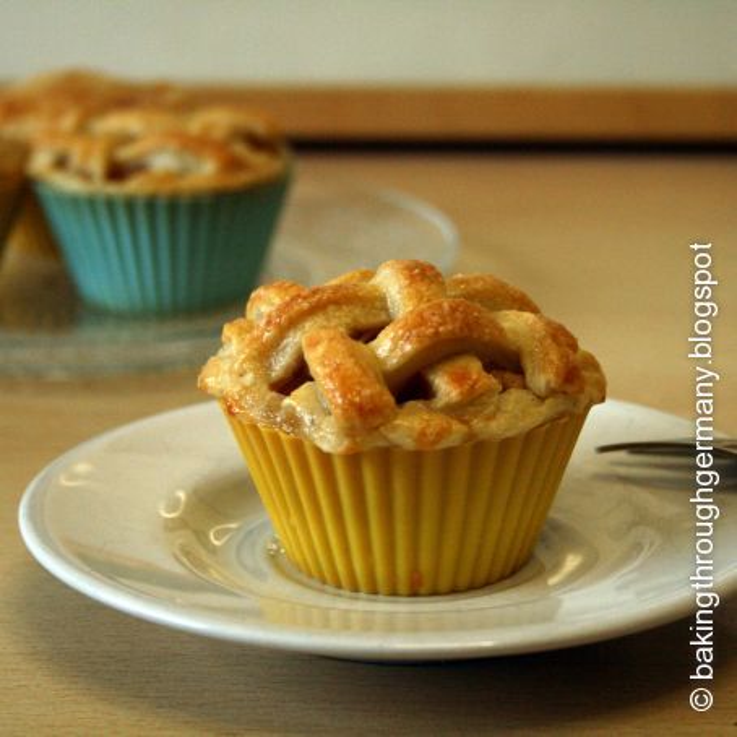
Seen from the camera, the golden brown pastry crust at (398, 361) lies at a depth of 42.4 cm.
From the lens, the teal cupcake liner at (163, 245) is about 67.1 cm away.
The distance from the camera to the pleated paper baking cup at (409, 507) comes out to 42.9 cm.
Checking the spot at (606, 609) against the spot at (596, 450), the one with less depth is the spot at (606, 609).
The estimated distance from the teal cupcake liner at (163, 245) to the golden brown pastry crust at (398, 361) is 25.7 cm.
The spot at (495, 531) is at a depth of 43.7 cm.
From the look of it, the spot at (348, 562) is 43.6 cm from the camera.
